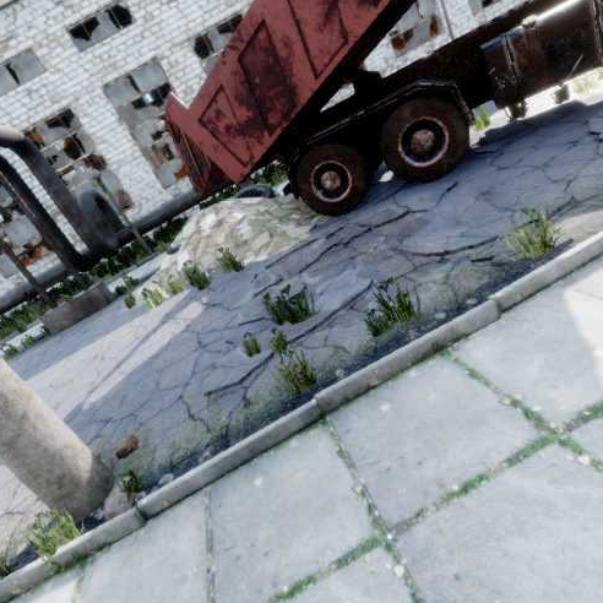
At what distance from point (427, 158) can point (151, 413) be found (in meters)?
5.43

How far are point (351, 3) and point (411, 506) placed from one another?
5885 millimetres

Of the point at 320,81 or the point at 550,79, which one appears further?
the point at 320,81

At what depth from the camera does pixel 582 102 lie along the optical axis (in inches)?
250

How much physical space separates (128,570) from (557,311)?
3.34 m

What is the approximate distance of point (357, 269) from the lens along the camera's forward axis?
4906 millimetres

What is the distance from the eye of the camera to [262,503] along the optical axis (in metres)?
2.52

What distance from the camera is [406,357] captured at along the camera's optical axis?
294 centimetres

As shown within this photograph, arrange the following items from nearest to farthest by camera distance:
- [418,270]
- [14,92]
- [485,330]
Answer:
1. [485,330]
2. [418,270]
3. [14,92]

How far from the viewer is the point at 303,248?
6.64m

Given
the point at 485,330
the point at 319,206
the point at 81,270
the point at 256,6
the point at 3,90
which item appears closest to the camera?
the point at 485,330

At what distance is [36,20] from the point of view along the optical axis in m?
15.7

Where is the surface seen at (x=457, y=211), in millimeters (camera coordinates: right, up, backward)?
(1862, 1086, -4793)

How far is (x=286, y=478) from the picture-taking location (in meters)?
2.61

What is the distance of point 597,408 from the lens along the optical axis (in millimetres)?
2103

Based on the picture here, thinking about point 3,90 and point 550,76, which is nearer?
point 550,76

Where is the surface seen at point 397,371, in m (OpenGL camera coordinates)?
(0.71, -0.52, -2.97)

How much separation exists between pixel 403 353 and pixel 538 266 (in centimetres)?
141

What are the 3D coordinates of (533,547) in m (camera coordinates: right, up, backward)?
(0.96, -1.02, -1.72)

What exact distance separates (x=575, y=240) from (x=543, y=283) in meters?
0.70

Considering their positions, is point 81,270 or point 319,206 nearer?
point 319,206

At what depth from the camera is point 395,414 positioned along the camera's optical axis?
266cm

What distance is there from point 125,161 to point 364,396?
63.2 ft
